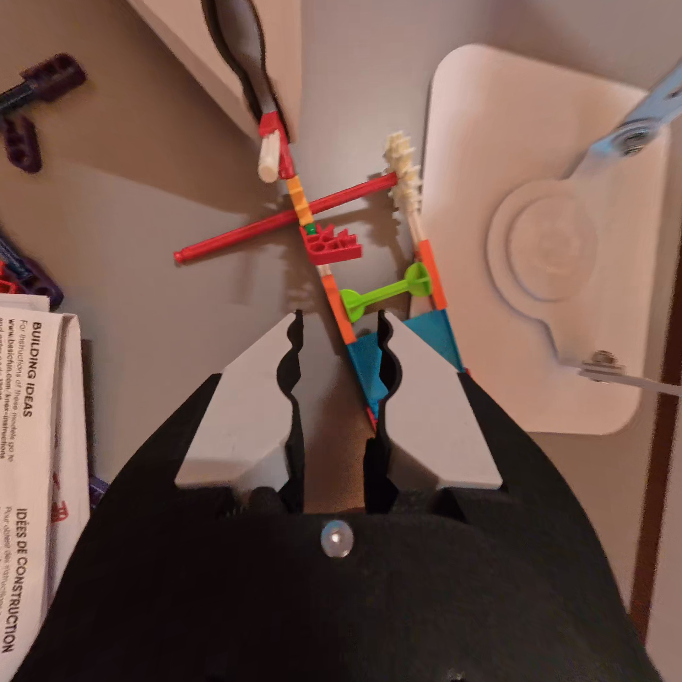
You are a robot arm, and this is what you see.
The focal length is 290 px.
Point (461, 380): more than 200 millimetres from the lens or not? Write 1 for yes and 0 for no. 0
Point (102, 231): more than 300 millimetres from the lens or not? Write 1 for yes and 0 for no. 0
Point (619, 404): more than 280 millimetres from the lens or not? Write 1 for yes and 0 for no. 0
